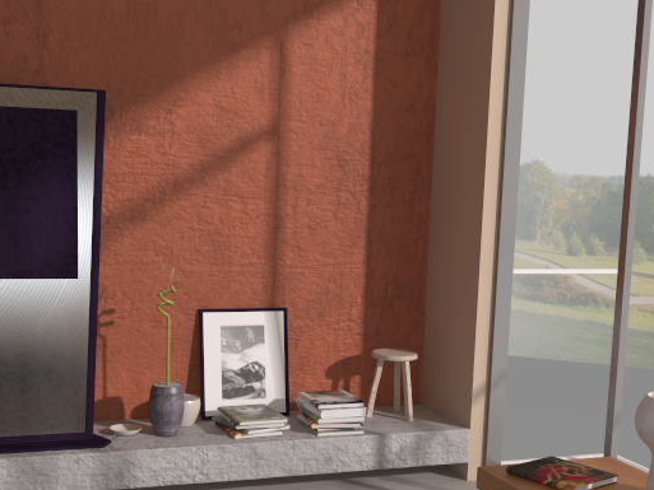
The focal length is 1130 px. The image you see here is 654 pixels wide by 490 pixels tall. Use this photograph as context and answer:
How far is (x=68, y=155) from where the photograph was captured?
16.4ft

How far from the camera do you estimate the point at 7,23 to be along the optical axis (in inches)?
206

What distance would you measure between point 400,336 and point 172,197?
146cm

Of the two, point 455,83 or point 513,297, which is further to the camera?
point 513,297

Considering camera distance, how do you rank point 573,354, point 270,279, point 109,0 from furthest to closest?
1. point 573,354
2. point 270,279
3. point 109,0

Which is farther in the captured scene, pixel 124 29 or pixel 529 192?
pixel 529 192

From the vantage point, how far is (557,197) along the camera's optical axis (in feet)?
72.7

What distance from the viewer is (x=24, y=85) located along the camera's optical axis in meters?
4.93

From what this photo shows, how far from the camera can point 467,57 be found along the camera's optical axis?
18.8 ft

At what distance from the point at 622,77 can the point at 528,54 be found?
1.87 m

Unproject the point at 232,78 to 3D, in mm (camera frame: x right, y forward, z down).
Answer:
(-461, 5638, -817)

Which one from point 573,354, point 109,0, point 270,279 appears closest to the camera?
point 109,0

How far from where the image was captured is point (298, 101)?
577cm

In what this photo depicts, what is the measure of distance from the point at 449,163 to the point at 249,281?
1.21 meters

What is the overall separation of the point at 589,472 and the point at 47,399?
244 centimetres

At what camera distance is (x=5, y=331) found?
4.91 m

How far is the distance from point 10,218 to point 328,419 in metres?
1.73

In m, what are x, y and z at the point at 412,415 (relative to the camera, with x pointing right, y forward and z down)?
(0.44, 5.77, 0.88)

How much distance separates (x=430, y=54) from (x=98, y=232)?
2.05 metres

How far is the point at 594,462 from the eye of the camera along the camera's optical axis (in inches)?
157

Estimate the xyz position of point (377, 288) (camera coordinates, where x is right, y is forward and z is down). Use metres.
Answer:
(0.27, 6.02, 0.23)

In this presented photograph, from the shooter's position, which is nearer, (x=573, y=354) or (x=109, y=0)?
(x=109, y=0)

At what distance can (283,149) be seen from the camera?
5.76 metres
